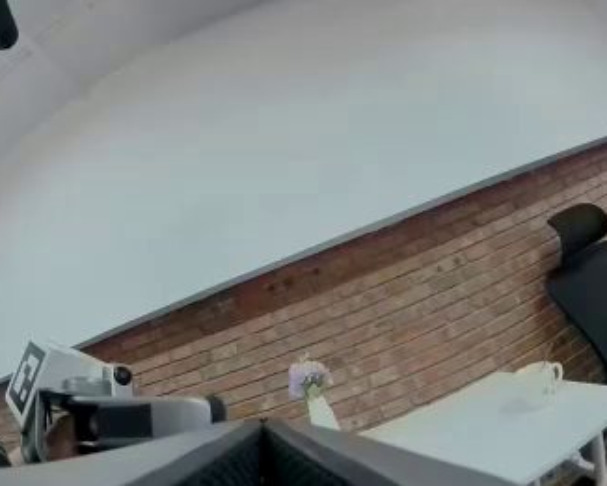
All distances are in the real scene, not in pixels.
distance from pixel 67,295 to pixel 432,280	63 in
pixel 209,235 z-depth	41 in
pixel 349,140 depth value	45 in
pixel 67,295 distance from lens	40 in
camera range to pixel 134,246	42 in
